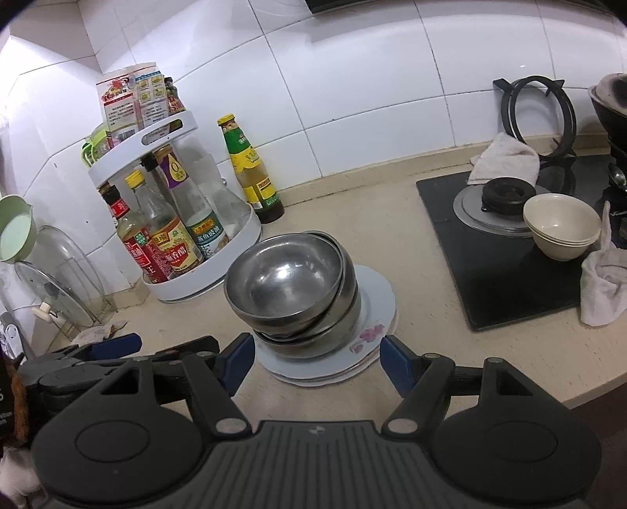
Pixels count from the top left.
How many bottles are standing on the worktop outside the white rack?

One bottle

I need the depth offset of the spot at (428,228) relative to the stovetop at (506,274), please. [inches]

5.7 in

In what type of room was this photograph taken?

A kitchen

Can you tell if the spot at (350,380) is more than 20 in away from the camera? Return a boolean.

false

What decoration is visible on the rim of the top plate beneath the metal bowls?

The rim of the plate is decorated with a pink floral design.

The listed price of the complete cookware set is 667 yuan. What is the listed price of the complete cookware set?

The listed price of the complete cookware set is 667 yuan.

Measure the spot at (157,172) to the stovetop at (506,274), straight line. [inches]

25.3 in

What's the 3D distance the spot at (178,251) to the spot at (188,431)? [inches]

19.2 in

